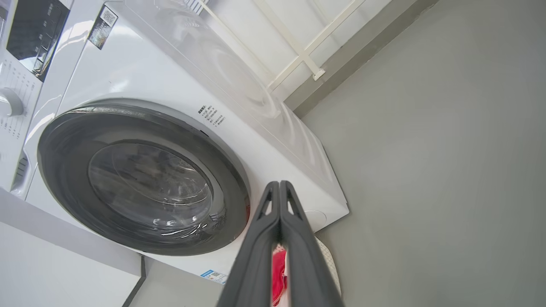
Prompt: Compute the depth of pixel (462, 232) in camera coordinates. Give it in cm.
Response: around 41.9 cm

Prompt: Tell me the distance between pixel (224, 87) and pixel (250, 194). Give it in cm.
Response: around 26.3 cm

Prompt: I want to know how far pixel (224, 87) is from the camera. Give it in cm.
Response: around 48.6 cm

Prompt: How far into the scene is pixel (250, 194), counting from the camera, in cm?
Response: around 52.7 cm

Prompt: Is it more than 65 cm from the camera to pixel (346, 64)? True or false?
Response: true

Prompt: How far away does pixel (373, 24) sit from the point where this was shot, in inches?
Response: around 45.8 in

